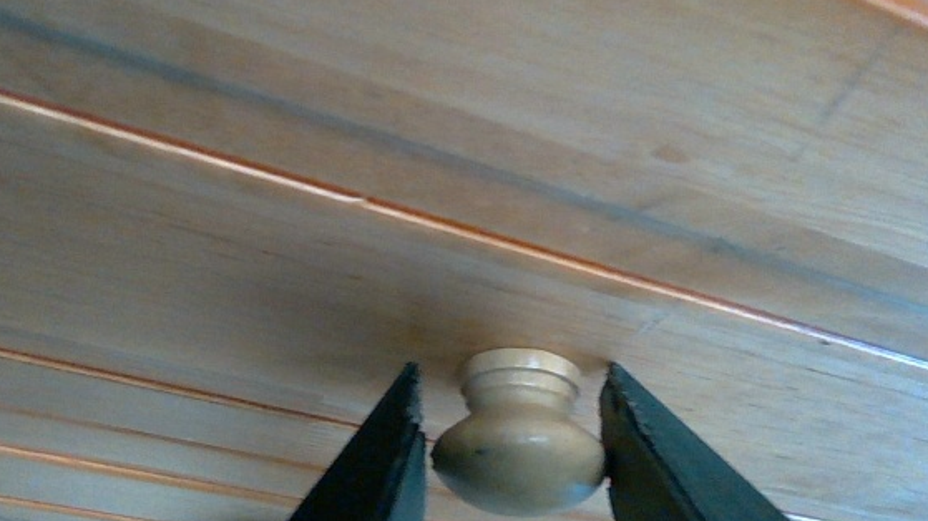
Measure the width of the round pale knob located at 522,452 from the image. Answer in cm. ~1.9 centimeters
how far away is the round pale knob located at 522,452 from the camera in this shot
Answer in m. ~0.084 meters
